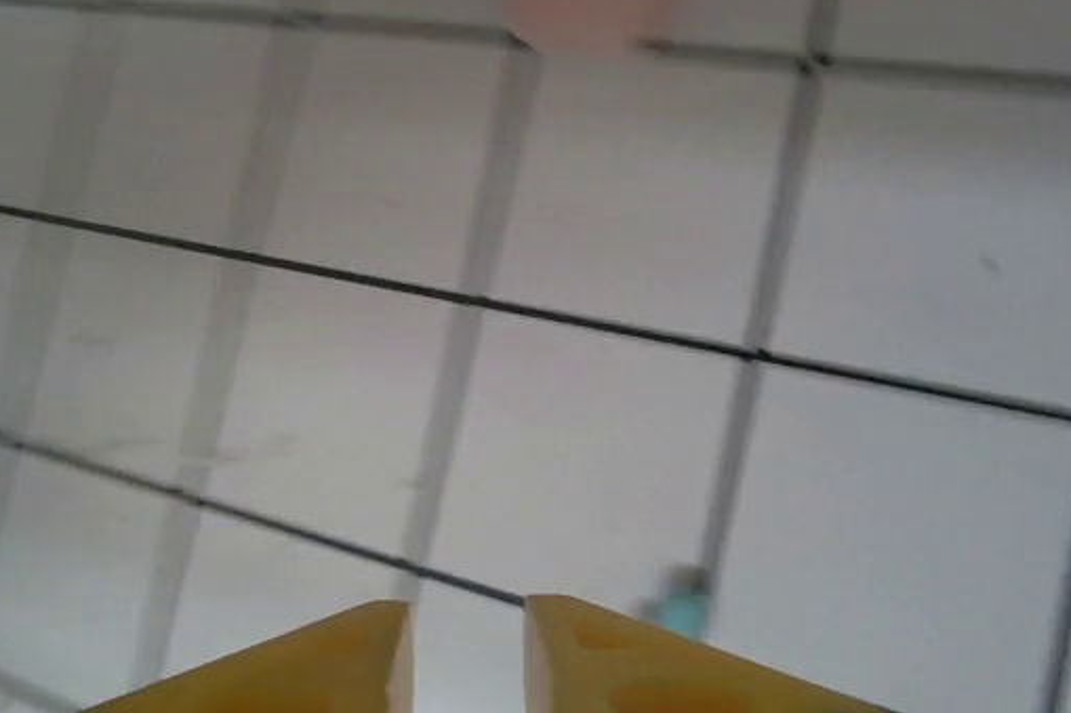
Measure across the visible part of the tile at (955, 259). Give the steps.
True span ≈ 9.1 cm
Endpoints: (933, 378), (987, 93)
Span in the image = √((987 − 933)² + (378 − 93)²) = 290 px
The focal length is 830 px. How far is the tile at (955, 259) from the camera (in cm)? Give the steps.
Depth = focal length × true span ÷ span in the image = 830 × 9.1 ÷ 290 = 26.0 cm
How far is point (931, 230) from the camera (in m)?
0.260
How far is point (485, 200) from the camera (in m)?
0.307
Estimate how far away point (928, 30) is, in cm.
26.6
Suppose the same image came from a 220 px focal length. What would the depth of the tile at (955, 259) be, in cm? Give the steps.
Depth = focal length × true span ÷ span in the image = 220 × 9.1 ÷ 290 = 6.9 cm
